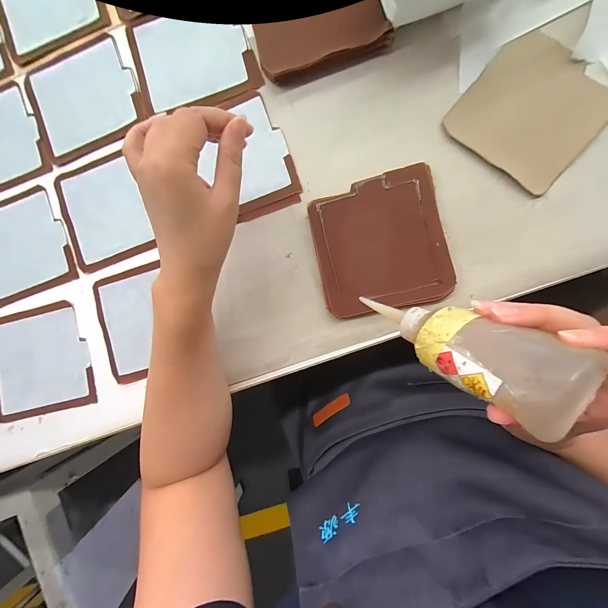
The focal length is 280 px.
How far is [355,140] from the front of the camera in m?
0.30

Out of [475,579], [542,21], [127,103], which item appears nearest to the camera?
[475,579]

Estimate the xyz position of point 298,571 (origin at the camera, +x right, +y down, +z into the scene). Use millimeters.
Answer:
(-4, 197, 202)

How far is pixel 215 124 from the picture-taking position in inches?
7.71

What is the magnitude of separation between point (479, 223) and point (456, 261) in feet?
0.14

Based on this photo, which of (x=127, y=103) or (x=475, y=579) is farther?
(x=127, y=103)

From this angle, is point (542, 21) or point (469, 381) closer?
point (469, 381)

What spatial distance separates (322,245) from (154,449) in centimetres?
26.0

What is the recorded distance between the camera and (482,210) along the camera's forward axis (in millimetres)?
283

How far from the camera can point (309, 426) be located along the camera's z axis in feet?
1.34

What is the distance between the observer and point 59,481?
0.49 meters

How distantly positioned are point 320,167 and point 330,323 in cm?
17.1

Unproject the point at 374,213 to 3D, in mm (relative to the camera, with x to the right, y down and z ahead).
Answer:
(74, -95, 290)

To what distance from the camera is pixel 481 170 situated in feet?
0.92

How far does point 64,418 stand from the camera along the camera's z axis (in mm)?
325

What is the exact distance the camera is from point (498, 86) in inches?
10.96

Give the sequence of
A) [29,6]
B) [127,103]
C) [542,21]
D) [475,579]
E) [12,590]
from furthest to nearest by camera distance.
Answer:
[12,590]
[29,6]
[127,103]
[542,21]
[475,579]

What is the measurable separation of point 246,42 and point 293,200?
18.2 centimetres

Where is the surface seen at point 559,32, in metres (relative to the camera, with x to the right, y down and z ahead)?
(0.250, -0.265, 0.269)

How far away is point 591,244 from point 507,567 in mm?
296

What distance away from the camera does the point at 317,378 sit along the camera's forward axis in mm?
433

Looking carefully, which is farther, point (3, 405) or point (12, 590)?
point (12, 590)

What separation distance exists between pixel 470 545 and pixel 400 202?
0.28 metres
